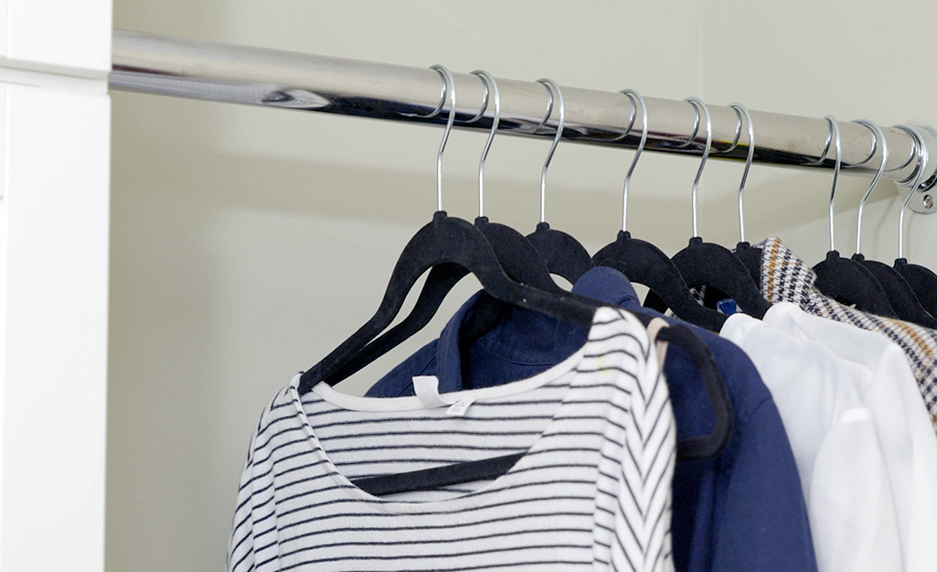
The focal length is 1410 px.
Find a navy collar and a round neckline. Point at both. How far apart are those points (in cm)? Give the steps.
Navy collar: at (531, 329), depth ≈ 87.6 cm
Round neckline: at (419, 406), depth ≈ 81.0 cm
Offset in the image plane ≈ 8.0 cm
Depth offset = 87.6 - 81.0 = 6.6 cm
Straight-line distance = sqrt(offset in the image plane^2 + depth offset^2) = sqrt(8.0^2 + 6.6^2) = 10.4 cm
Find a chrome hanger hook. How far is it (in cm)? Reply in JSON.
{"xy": [491, 137], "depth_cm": 86.9}
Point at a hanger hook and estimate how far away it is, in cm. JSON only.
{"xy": [445, 134], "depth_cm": 86.3}
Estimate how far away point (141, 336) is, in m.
0.994
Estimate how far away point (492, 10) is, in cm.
117.4
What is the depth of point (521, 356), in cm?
87.7
